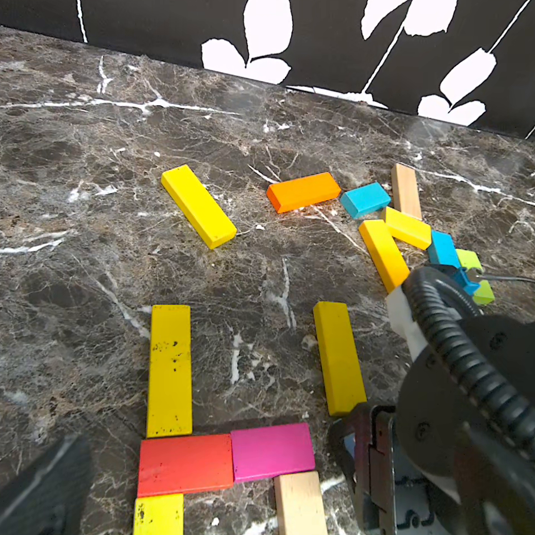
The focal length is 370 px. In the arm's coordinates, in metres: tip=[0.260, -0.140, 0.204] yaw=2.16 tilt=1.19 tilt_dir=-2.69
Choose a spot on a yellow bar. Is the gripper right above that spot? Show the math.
Yellow bar: pixel (170, 318)
Spot straight below the gripper: (175, 517)
Error right in the image: about -0.021 m
Error up in the image: about 0.119 m
Image right, in the arm's axes = (cos(yaw), sin(yaw)) = (cos(2.16), sin(2.16)) = (-0.556, 0.831)
Image up, in the arm's axes = (-sin(yaw), cos(yaw)) = (-0.831, -0.556)
Move = error right * image right + error up * image up = -0.021 * (-0.556, 0.831) + 0.119 * (-0.831, -0.556) = (-0.087, -0.084) m
New position = tip + move = (0.260, -0.140) + (-0.087, -0.084) = (0.173, -0.224) m
Length of the move = sqrt((-0.087)^2 + (-0.084)^2) = 0.121 m
Lined up (within 0.02 m)? 0.121 >= 0.02, so no
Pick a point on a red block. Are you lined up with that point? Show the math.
Red block: pixel (181, 463)
Spot straight below the gripper: (175, 517)
Error right in the image: about 0.001 m
Error up in the image: about 0.026 m
Image right, in the arm's axes = (cos(yaw), sin(yaw)) = (cos(2.16), sin(2.16)) = (-0.556, 0.831)
Image up, in the arm's axes = (-sin(yaw), cos(yaw)) = (-0.831, -0.556)
Move = error right * image right + error up * image up = 0.001 * (-0.556, 0.831) + 0.026 * (-0.831, -0.556) = (-0.022, -0.014) m
New position = tip + move = (0.260, -0.140) + (-0.022, -0.014) = (0.238, -0.154) m
Length of the move = sqrt((-0.022)^2 + (-0.014)^2) = 0.026 m
Lined up (within 0.02 m)? 0.026 >= 0.02, so no
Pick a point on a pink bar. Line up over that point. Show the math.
Pink bar: pixel (270, 451)
Spot straight below the gripper: (175, 517)
Error right in the image: about 0.061 m
Error up in the image: about 0.036 m
Image right, in the arm's axes = (cos(yaw), sin(yaw)) = (cos(2.16), sin(2.16)) = (-0.556, 0.831)
Image up, in the arm's axes = (-sin(yaw), cos(yaw)) = (-0.831, -0.556)
Move = error right * image right + error up * image up = 0.061 * (-0.556, 0.831) + 0.036 * (-0.831, -0.556) = (-0.064, 0.031) m
New position = tip + move = (0.260, -0.140) + (-0.064, 0.031) = (0.196, -0.109) m
Length of the move = sqrt((-0.064)^2 + 0.031^2) = 0.071 m
Lined up before the move (within 0.02 m)? 0.071 >= 0.02, so no
